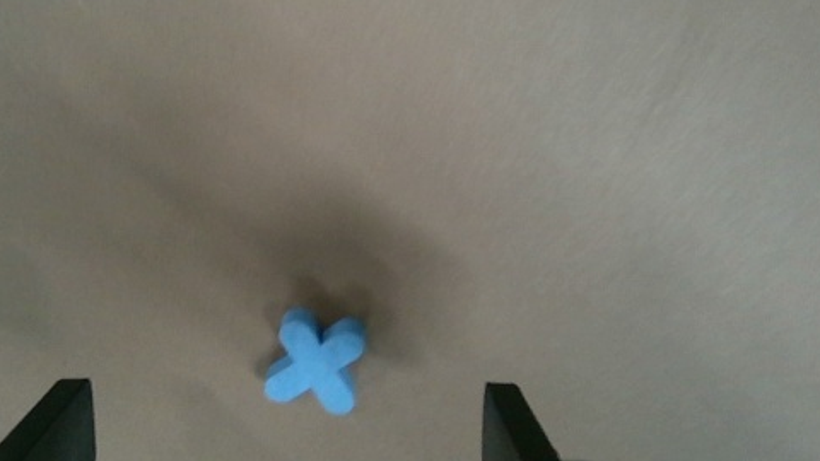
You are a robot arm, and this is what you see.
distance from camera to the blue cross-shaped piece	0.172 m
